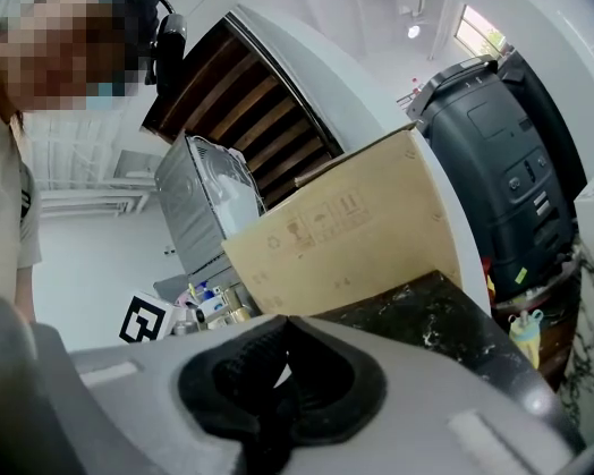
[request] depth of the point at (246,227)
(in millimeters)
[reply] 404 millimeters.
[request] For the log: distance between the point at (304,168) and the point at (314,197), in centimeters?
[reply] 204.7 centimeters.
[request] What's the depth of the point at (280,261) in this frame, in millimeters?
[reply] 391 millimeters.
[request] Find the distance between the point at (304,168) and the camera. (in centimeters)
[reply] 218.5 centimeters.
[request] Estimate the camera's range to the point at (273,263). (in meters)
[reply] 0.400 meters.
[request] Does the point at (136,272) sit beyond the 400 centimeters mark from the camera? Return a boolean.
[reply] False
